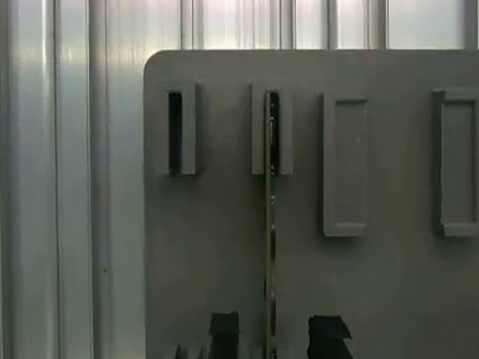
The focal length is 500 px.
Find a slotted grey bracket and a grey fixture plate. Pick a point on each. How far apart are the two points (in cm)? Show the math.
Slotted grey bracket: pixel (459, 108), depth ≈ 19.8 cm
Grey fixture plate: pixel (431, 303), depth ≈ 20.7 cm
Gap in the image plane ≈ 8.1 cm
Depth gap = 20.7 − 19.8 = 0.9 cm
Total distance = √(gap in the image plane² + depth gap²) = √(8.1² + 0.9²) = 8.1 cm
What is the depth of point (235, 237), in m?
0.208
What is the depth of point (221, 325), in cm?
14.7
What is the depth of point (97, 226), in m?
0.216
